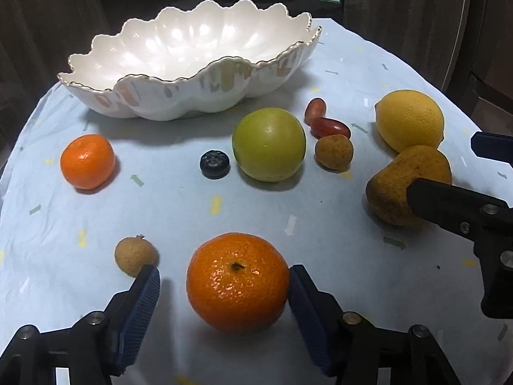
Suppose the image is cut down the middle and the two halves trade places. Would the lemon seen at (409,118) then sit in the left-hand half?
yes
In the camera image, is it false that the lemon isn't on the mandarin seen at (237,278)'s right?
yes
